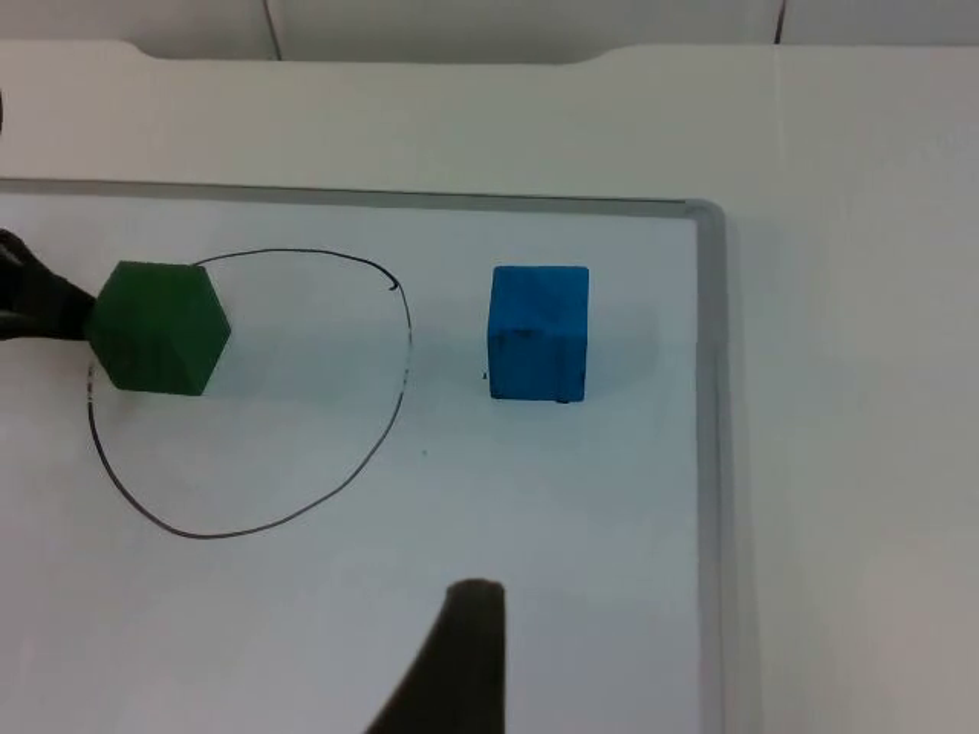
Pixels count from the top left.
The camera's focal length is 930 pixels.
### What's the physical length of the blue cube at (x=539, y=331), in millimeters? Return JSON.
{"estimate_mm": 67}

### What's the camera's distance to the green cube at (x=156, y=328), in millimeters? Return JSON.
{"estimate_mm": 458}

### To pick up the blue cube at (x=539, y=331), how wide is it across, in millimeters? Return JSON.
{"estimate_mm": 47}

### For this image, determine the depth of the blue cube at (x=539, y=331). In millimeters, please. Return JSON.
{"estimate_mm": 437}

